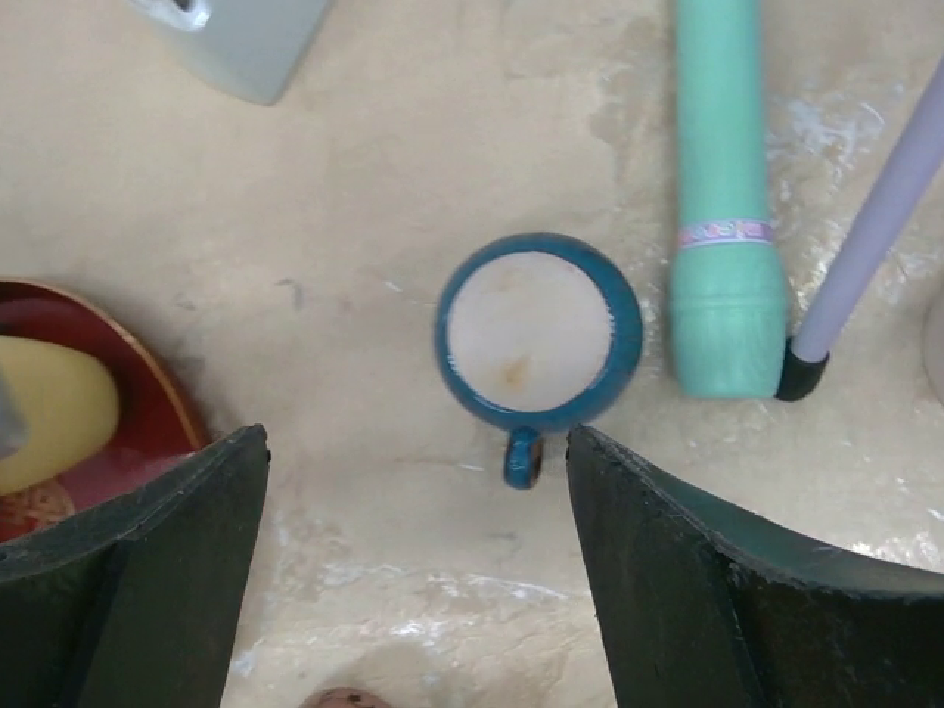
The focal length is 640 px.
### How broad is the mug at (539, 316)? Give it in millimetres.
79 mm

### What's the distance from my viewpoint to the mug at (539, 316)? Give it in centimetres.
24.5 cm

